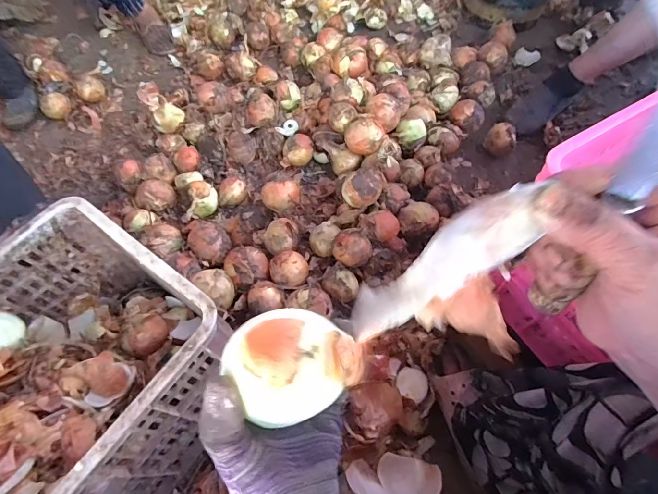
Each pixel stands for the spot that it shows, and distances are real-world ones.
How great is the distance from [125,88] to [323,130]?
0.688 m

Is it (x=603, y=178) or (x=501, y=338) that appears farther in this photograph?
(x=501, y=338)

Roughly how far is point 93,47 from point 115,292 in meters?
1.024

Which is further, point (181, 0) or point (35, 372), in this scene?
point (181, 0)

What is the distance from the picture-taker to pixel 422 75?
1038 mm

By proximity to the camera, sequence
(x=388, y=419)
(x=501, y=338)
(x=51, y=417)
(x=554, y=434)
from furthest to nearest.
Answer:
(x=388, y=419) > (x=51, y=417) > (x=554, y=434) > (x=501, y=338)

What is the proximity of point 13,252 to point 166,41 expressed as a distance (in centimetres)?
100.3

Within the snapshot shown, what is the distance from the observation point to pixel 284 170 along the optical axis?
947mm

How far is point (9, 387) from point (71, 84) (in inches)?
38.20

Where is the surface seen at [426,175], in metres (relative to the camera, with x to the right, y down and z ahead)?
(0.231, -0.171, 0.885)

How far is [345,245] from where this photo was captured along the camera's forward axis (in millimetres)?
716

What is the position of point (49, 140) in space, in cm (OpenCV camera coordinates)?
(-79.2, -30.2, 105.6)

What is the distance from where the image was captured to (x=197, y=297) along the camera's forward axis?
48.4 cm

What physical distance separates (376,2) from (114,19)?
37.05 inches

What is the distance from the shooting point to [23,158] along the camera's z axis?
1.014 m

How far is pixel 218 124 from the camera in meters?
0.945

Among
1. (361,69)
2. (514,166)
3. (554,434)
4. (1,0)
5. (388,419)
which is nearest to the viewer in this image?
(554,434)

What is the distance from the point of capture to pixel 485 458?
1.863 feet

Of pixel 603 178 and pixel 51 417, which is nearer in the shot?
pixel 603 178

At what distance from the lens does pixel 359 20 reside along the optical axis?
1.301 metres

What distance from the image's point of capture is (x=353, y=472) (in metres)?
0.576

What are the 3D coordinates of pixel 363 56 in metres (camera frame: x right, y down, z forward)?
(0.093, -0.515, 1.010)

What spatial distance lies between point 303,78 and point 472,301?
1.117 m
